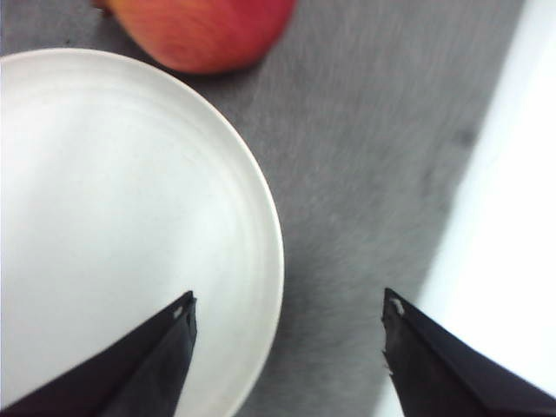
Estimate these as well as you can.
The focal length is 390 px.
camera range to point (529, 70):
20.6 cm
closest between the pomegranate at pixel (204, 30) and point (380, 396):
The pomegranate at pixel (204, 30)
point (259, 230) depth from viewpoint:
20.2 cm
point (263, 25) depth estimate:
15.9 cm
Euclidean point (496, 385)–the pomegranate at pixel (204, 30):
14.6 cm
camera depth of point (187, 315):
11.0 cm
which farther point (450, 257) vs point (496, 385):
Point (450, 257)
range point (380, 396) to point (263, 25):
17.9 cm
